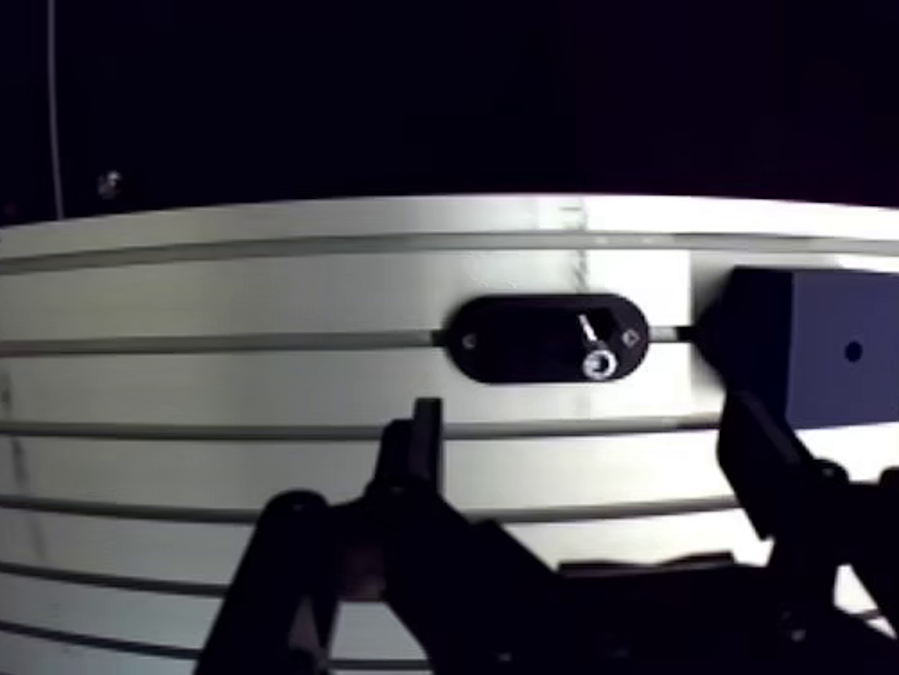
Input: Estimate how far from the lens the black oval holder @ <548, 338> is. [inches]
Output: ~13.6 inches
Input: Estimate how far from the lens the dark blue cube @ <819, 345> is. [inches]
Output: ~11.5 inches
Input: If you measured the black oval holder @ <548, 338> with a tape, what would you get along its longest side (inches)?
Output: ~4.2 inches
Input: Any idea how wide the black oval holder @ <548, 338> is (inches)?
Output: ~1.8 inches
